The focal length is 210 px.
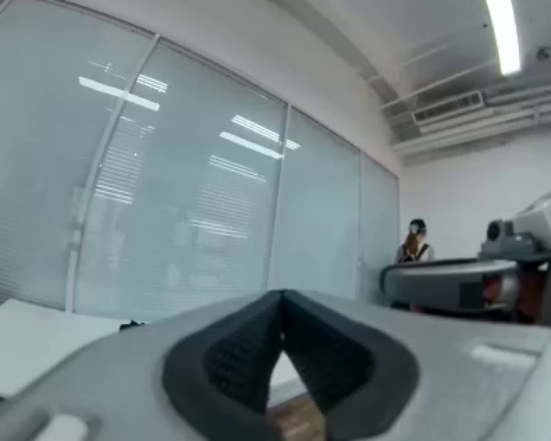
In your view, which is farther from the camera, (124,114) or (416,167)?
(416,167)

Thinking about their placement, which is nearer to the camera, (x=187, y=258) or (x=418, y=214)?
(x=187, y=258)

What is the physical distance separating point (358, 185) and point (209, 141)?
1926mm

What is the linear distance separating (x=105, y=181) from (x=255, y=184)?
1043 mm

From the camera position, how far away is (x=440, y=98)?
8.699ft

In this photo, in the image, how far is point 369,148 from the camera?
108.88 inches

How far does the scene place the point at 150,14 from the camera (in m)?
1.004

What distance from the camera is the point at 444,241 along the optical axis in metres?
2.888

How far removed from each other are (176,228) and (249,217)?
1.820 feet

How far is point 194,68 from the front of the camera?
4.186 feet

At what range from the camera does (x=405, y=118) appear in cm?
321.5

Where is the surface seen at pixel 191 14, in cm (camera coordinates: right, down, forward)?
(-72.2, -173.2, 120.1)

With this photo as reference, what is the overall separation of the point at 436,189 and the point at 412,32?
2461mm

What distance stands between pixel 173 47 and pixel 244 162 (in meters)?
1.067

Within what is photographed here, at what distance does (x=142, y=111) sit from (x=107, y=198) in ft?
1.938

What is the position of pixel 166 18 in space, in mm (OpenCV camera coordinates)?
(-873, -1571, 1084)

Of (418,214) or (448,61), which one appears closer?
(448,61)

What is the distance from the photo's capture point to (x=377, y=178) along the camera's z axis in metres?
2.871

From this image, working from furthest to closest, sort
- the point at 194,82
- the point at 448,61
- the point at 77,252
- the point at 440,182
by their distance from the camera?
the point at 440,182 → the point at 448,61 → the point at 194,82 → the point at 77,252

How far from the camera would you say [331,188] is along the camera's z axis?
221.7cm

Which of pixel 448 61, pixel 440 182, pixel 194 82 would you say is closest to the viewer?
pixel 194 82

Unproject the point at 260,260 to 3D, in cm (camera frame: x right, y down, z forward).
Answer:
(-11.4, 32.1, 165.8)

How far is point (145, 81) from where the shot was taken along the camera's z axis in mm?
1075
